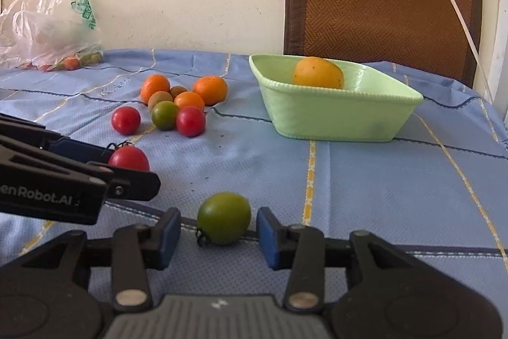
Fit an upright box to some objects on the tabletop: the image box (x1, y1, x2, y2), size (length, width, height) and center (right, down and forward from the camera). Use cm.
- green tomato: [197, 192, 251, 245], [2.6, 1.3, 3.3], [-1.5, 3.1, 14.8] cm

